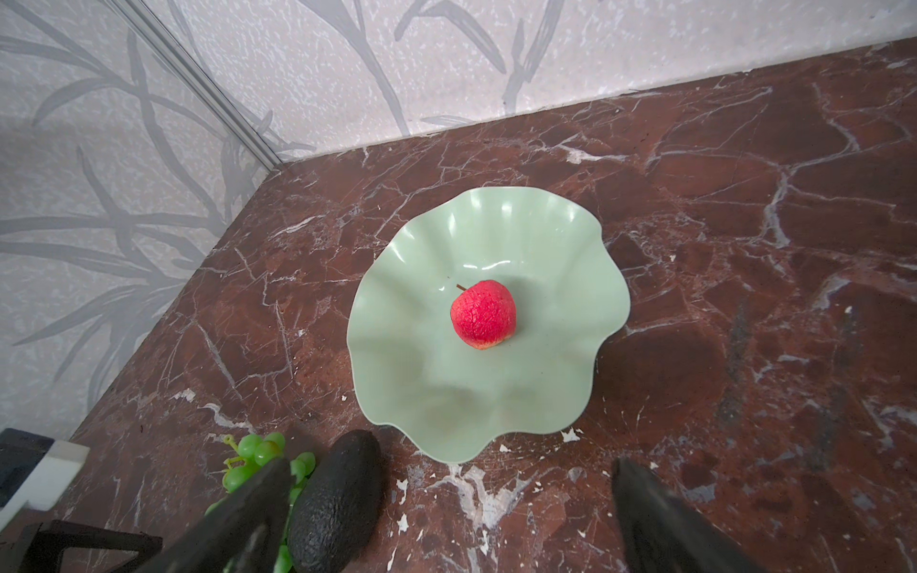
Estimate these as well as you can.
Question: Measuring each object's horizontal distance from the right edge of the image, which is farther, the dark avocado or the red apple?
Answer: The dark avocado

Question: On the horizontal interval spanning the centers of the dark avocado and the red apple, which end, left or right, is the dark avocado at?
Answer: Left

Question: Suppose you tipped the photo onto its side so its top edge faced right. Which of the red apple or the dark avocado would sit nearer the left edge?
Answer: The dark avocado

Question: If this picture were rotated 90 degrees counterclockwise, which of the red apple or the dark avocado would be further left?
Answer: The red apple

